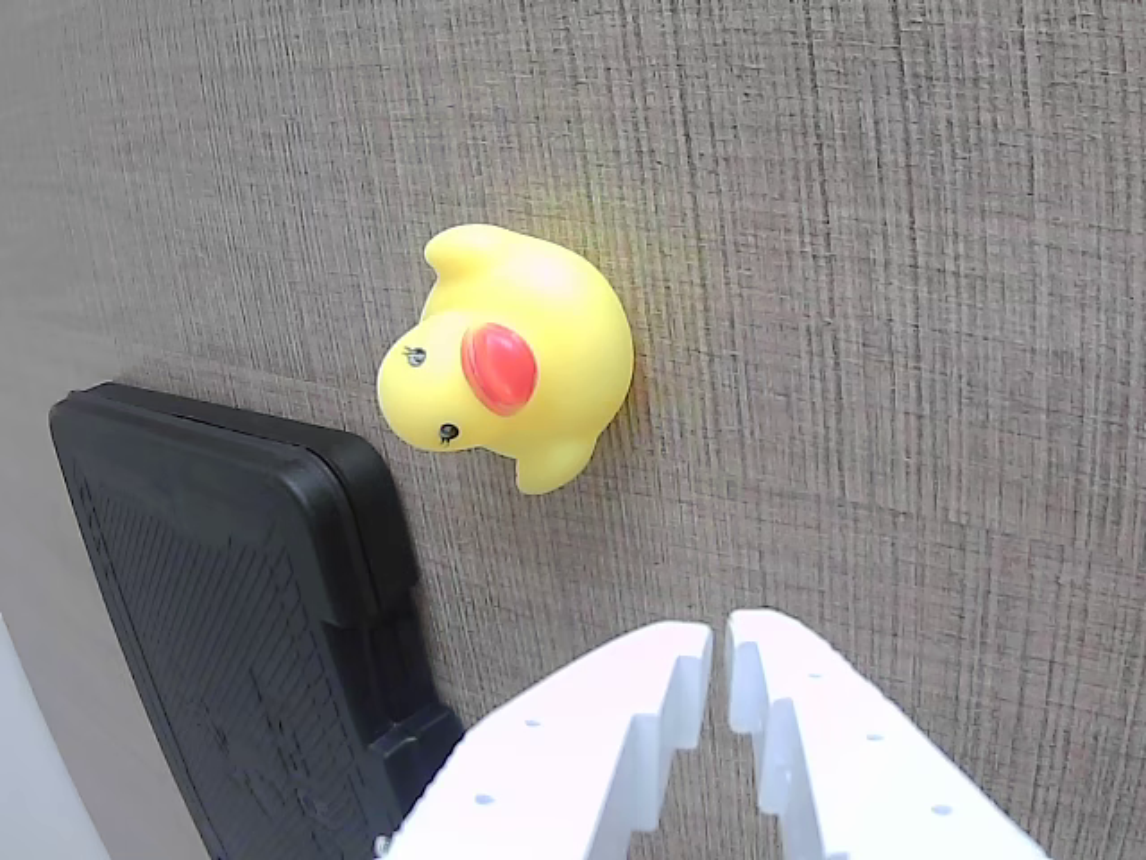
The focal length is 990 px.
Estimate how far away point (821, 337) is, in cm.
12.9
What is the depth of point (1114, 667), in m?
0.120
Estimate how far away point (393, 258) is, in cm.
16.9
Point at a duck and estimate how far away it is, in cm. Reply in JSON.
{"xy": [511, 366], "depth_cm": 13.2}
